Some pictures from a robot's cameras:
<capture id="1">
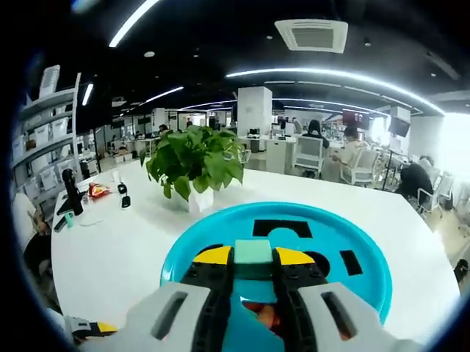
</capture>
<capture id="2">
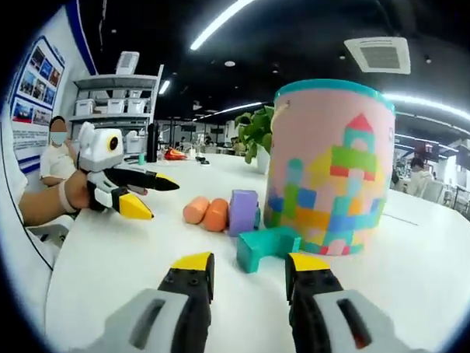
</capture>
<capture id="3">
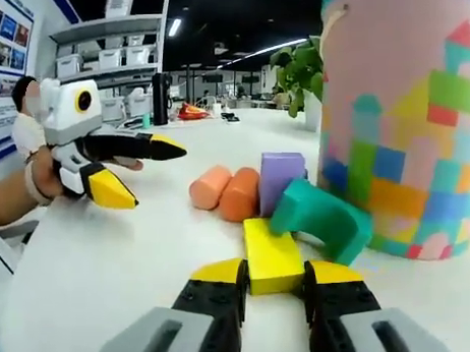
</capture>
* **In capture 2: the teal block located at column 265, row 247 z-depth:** 15.1 cm
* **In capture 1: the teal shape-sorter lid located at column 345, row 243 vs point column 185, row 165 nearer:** the teal shape-sorter lid located at column 345, row 243
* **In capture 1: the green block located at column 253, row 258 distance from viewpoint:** 10.2 cm
